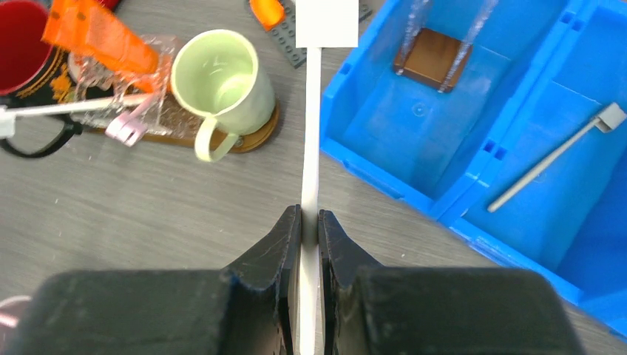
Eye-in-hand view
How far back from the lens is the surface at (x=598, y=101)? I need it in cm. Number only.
36.2
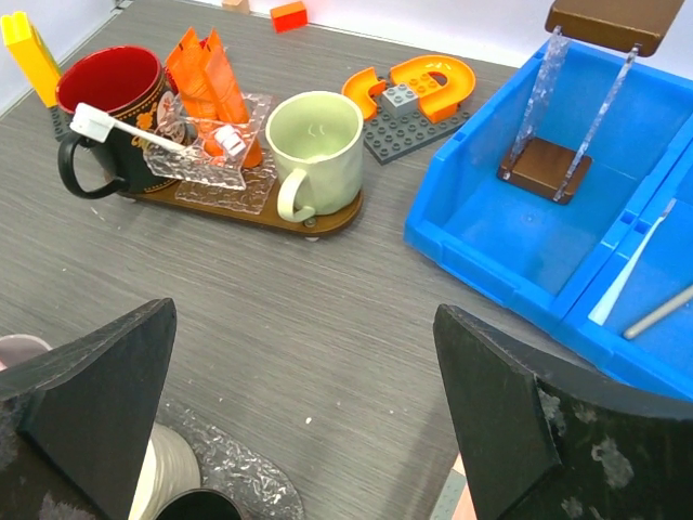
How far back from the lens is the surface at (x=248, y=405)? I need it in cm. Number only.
40.2
